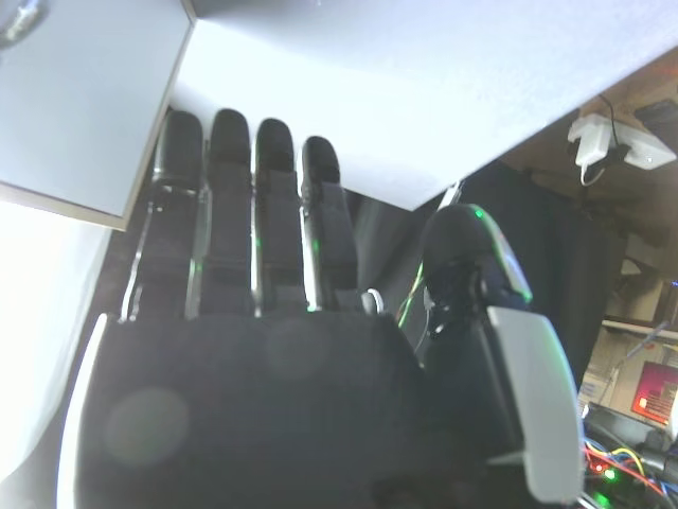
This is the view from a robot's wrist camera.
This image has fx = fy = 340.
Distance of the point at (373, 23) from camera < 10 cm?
No.

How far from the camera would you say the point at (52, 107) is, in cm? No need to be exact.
Approximately 24 cm.

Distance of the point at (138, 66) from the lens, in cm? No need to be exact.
Approximately 31 cm.

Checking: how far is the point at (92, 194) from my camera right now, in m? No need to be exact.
Approximately 0.31 m.

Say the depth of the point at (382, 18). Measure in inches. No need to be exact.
Approximately 12 in.

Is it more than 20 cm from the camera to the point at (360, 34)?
Yes.

